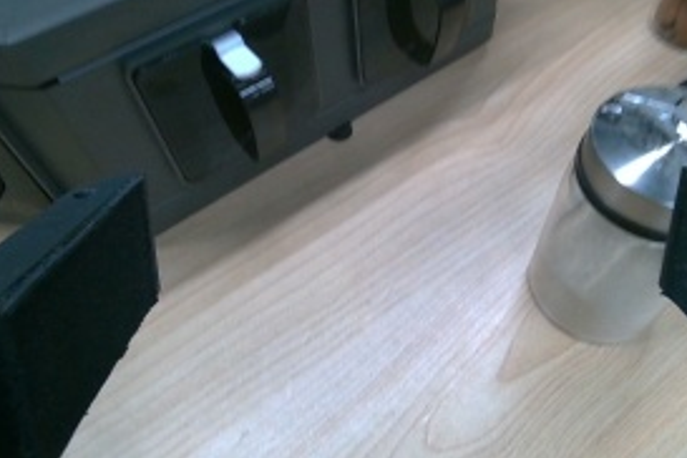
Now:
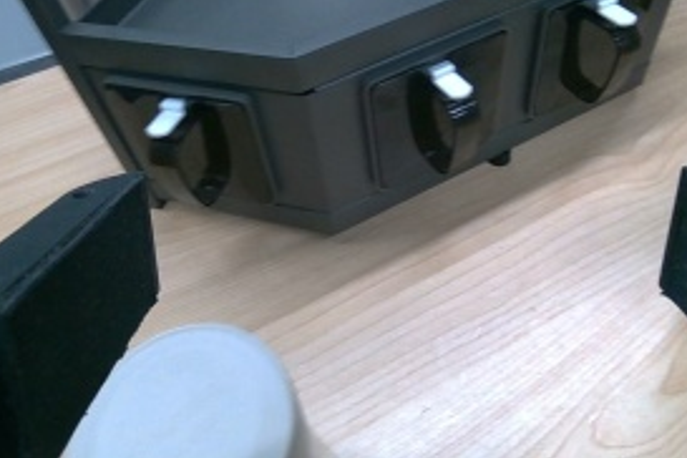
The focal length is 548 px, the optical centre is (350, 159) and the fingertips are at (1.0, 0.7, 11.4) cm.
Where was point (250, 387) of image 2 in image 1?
out of view
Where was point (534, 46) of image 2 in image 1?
[349, 5]
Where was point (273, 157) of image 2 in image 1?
[46, 161]
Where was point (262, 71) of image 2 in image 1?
out of view
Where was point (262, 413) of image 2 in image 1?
out of view
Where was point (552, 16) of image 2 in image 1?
out of view
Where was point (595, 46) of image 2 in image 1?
[424, 1]
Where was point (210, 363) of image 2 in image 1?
out of view
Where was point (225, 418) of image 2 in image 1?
out of view
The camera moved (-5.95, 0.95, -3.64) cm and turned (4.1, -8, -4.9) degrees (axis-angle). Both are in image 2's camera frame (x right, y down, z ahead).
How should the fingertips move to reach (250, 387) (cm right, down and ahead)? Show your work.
Same point in image 1: out of view, so can't triangulate
Depth: about 14.1 cm
Right of the camera = (x - centre x) * depth / focal length = (250 - 350) * 14.1 / 548 = -2.6 cm
Down from the camera = (y - centre y) * depth / focal length = (387 - 159) * 14.1 / 548 = 5.9 cm
From the fingertips = (right, down, depth) - fingertips = (-2.6, 5.9, 14.1) - (1.0, 0.7, 11.4) = (-3.6, 5.2, 2.7) cm
Would the fingertips close on that exact spot? no
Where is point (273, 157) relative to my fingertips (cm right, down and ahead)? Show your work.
Same point in image 1: (46, 161)
Lens distortion: small
With the camera's turn undone = (46, 161) rotated by (-4.1, 8, 4.9) degrees = (138, 178)
Parallax in x = 138 - 273 = -135 px
Pixels from centre = 138 - 350 = -212 px
Depth = (focal length * move right - pixels from centre * move ahead) / parallax = (548 * (-5.95) - (-212) * (-3.64)) / (-135) = (-3260.6 - 771.68) / (-135) = -4032.28 / (-135) = 29.9 cm
Right of the camera = (x - centre x) * depth / focal length = (273 - 350) * 29.9 / 548 = -4.2 cm
Down from the camera = (y - centre y) * depth / focal length = (157 - 159) * 29.9 / 548 = -0.1 cm
From the fingertips = (right, down, depth) - fingertips = (-4.2, -0.1, 29.9) - (1.0, 0.7, 11.4) = (-5.2, -0.8, 18.5) cm
Would the fingertips close on that exact spot? no
